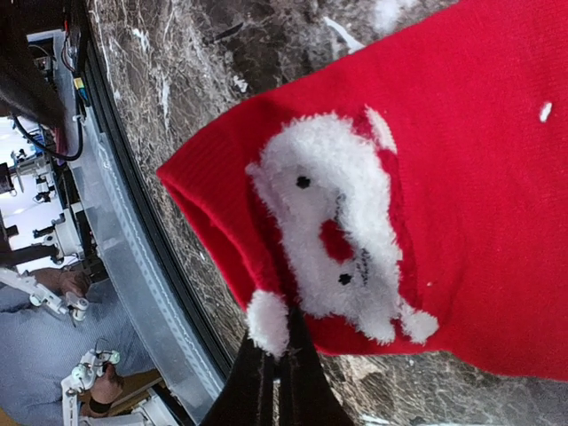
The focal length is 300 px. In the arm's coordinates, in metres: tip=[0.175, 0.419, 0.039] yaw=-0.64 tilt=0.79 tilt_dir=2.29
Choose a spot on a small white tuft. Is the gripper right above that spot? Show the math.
Small white tuft: pixel (267, 311)
Spot straight below the gripper: (323, 289)
Offset right in the image ≈ 0.004 m
Offset up in the image ≈ 0.013 m, ignoring height (the point only appears below the landing spot because of the viewpoint)
Image right, in the arm's axes = (cos(yaw), sin(yaw)) = (cos(-0.64), sin(-0.64)) = (0.802, -0.597)
Image up, in the arm's axes = (-sin(yaw), cos(yaw)) = (0.597, 0.802)
Move = offset right × image right + offset up × image up = 0.004 × (0.802, -0.597) + 0.013 × (0.597, 0.802) = (0.011, 0.008) m
Goal = tip + move = (0.175, 0.419) + (0.011, 0.008) = (0.186, 0.427) m
Length of the move = √(0.011² + 0.008²) = 0.014 m
Lined up (within 0.02 m)? 0.014 < 0.02, so yes
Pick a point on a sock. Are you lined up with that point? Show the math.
Sock: pixel (383, 193)
Spot straight below the gripper: (323, 289)
Offset right in the image ≈ 0.016 m
Offset up in the image ≈ 0.038 m
Image right, in the arm's axes = (cos(yaw), sin(yaw)) = (cos(-0.64), sin(-0.64)) = (0.802, -0.597)
Image up, in the arm's axes = (-sin(yaw), cos(yaw)) = (0.597, 0.802)
Move = offset right × image right + offset up × image up = 0.016 × (0.802, -0.597) + 0.038 × (0.597, 0.802) = (0.036, 0.021) m
Goal = tip + move = (0.175, 0.419) + (0.036, 0.021) = (0.211, 0.440) m
Length of the move = √(0.036² + 0.021²) = 0.042 m
Lined up (within 0.02 m)? 0.042 ≥ 0.02, so no
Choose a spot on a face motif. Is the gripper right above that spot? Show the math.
Face motif: pixel (320, 179)
Spot straight below the gripper: (323, 289)
Offset right in the image ≈ 0.001 m
Offset up in the image ≈ 0.038 m
Image right, in the arm's axes = (cos(yaw), sin(yaw)) = (cos(-0.64), sin(-0.64)) = (0.802, -0.597)
Image up, in the arm's axes = (-sin(yaw), cos(yaw)) = (0.597, 0.802)
Move = offset right × image right + offset up × image up = 0.001 × (0.802, -0.597) + 0.038 × (0.597, 0.802) = (0.023, 0.030) m
Goal = tip + move = (0.175, 0.419) + (0.023, 0.030) = (0.198, 0.449) m
Length of the move = √(0.023² + 0.030²) = 0.038 m
Lined up (within 0.02 m)? 0.038 ≥ 0.02, so no
